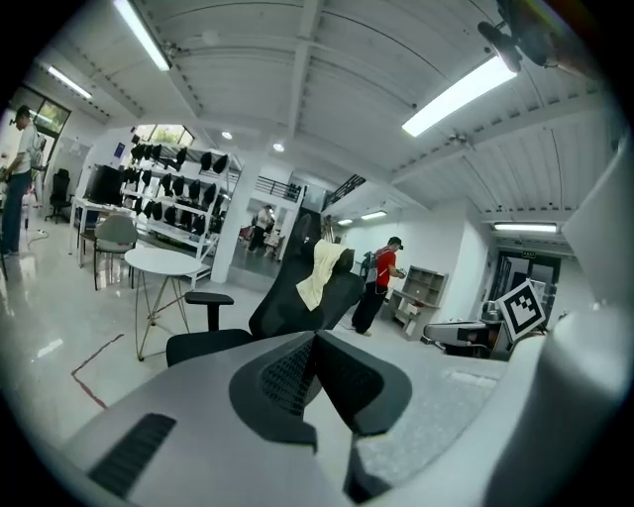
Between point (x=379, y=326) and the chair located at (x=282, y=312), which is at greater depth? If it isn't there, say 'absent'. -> Point (x=379, y=326).
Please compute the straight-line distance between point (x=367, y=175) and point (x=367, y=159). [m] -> ~0.30 m.
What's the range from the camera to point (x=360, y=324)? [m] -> ~2.05 m.
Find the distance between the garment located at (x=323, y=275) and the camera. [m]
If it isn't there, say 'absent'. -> ~0.77 m.
